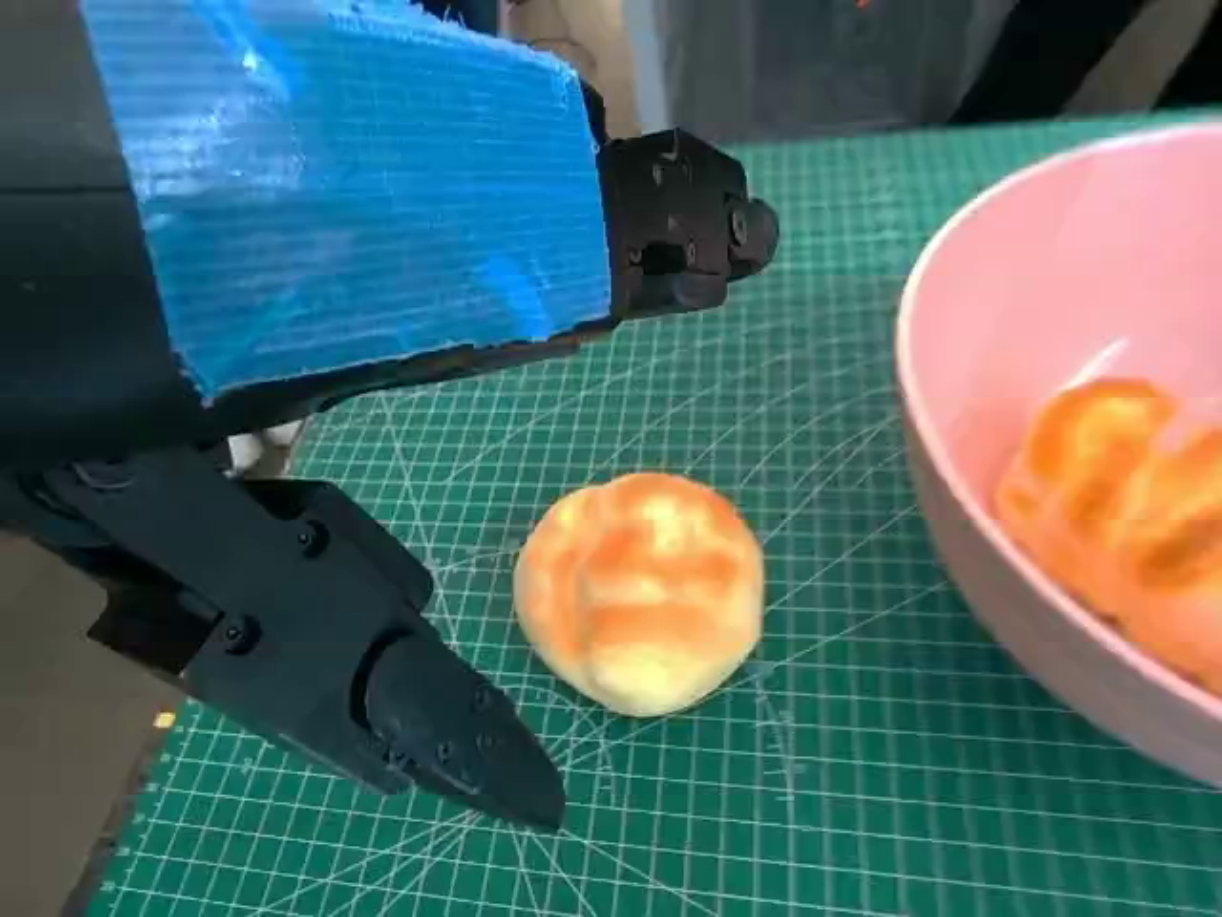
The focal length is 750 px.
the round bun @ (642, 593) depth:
21 centimeters.
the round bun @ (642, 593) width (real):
8 centimeters.
